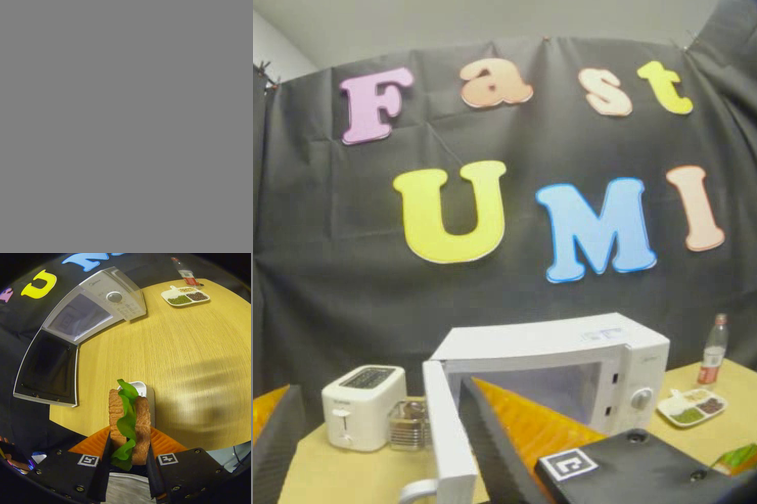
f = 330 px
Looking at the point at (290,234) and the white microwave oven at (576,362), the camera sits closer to the white microwave oven at (576,362).
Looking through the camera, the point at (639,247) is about 101.6 centimeters away.
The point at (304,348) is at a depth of 87.2 centimeters.
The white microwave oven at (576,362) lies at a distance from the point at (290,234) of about 96.1 centimeters.
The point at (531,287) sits 98.2 centimeters from the camera.
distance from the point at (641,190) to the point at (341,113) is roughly 115.0 centimeters
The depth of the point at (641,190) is 104.5 centimeters.
